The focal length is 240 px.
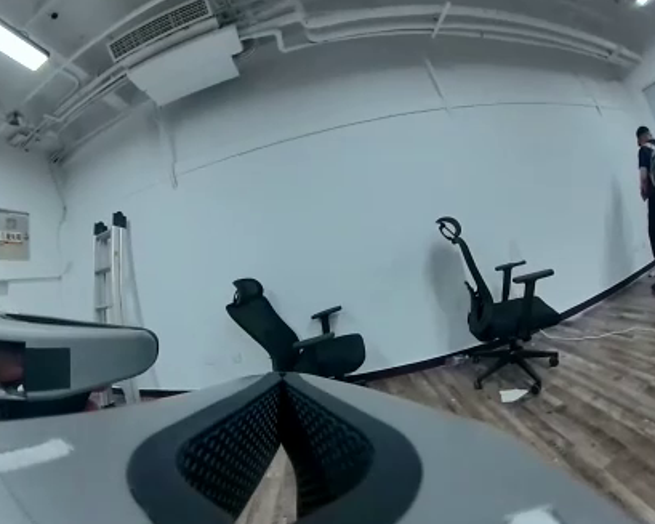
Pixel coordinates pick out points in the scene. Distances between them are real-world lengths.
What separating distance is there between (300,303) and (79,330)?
6.183 ft

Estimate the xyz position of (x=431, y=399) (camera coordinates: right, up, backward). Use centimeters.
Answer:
(72.4, -92.0, -149.1)

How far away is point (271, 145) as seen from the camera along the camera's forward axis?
194.2cm

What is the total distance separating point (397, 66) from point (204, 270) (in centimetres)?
266.5

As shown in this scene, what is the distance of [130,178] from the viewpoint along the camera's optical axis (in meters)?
1.925

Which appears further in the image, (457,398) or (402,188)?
(402,188)

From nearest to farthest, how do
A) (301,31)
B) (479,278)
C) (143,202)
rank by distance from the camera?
(479,278) < (301,31) < (143,202)

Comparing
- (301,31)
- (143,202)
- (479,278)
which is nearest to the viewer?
(479,278)

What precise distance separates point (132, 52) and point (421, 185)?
2590 millimetres

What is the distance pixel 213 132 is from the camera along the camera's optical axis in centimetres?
194.2

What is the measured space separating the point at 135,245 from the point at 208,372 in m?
1.438

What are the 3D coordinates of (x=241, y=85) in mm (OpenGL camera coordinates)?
(-796, 1750, -1950)

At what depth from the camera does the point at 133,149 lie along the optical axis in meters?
1.930

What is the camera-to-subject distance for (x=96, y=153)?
192.5 cm

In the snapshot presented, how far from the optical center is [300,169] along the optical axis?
76.36 inches

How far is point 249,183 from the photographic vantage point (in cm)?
193.5

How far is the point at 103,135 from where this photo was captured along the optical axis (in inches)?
75.96

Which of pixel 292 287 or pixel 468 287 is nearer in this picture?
pixel 468 287

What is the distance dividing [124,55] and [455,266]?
3176 mm

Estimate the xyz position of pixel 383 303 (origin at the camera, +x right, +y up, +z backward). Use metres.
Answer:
(0.452, -0.332, -1.935)

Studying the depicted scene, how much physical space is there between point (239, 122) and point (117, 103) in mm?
1510

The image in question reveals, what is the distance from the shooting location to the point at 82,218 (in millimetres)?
1908

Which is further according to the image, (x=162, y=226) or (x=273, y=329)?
(x=162, y=226)
